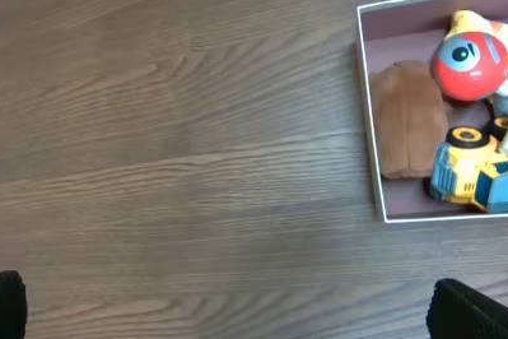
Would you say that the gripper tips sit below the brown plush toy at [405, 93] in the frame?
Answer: yes
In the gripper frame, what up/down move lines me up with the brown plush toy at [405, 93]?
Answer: 43 mm down
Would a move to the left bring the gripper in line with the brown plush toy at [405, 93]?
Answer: no
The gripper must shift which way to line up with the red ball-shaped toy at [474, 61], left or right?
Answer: right
